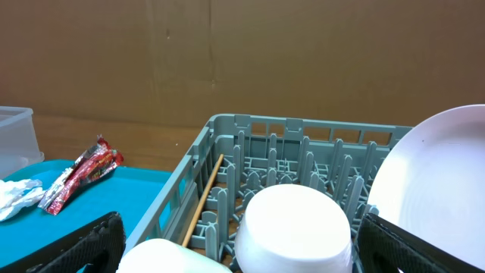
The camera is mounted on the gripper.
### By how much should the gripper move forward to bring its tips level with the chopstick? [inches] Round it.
13 in.

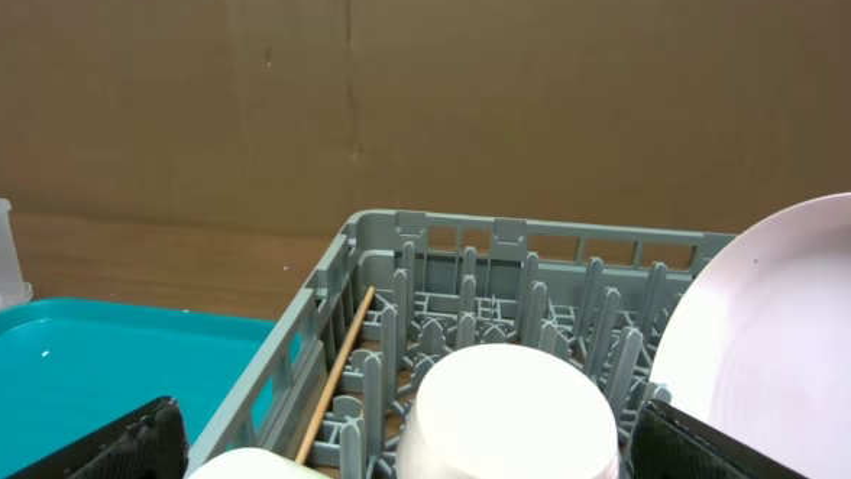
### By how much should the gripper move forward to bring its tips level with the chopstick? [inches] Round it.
13 in.

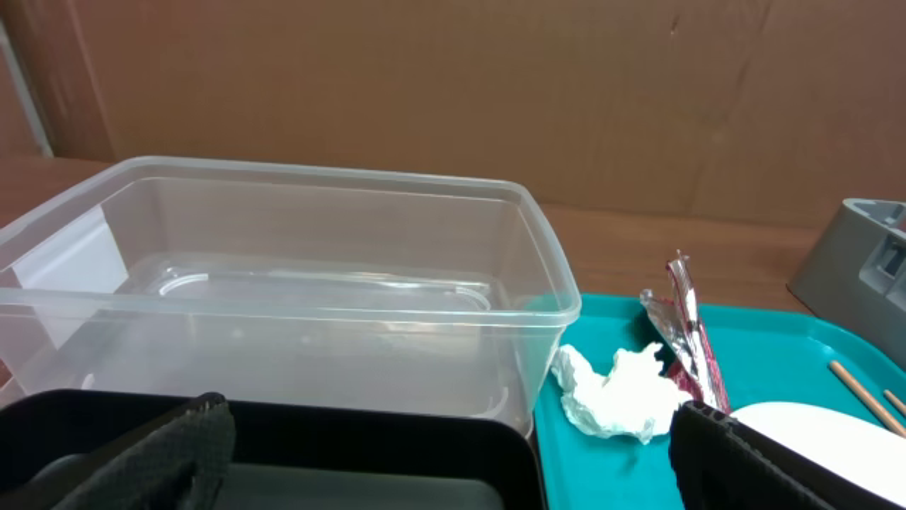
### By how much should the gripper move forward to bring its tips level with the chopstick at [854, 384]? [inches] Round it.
8 in.

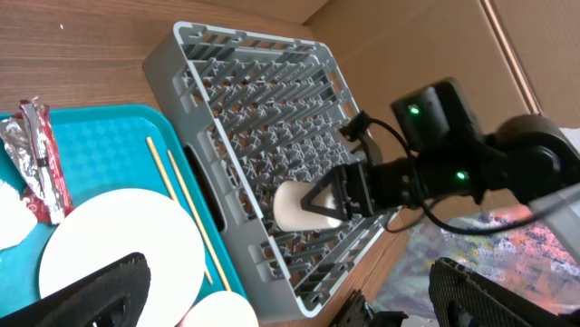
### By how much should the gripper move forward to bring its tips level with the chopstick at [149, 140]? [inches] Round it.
14 in.

